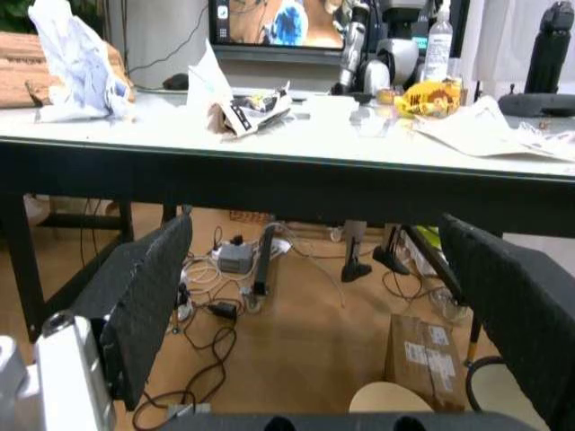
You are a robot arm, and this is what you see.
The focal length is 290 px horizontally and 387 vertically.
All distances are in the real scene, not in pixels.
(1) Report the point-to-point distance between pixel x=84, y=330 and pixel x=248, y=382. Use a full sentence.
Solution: The Euclidean distance from pixel x=84, y=330 to pixel x=248, y=382 measures 1127 millimeters.
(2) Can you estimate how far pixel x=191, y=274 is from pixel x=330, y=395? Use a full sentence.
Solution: Pixel x=330, y=395 and pixel x=191, y=274 sit about 943 millimeters from each other.
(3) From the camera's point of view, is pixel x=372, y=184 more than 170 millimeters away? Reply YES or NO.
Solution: YES
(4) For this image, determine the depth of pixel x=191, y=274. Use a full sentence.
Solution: In camera coordinates, pixel x=191, y=274 has a depth of 1650 millimeters.
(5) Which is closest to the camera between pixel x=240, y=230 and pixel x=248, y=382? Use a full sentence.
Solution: Looking at pixel x=240, y=230 and pixel x=248, y=382, what sits nearer the lens is pixel x=248, y=382.
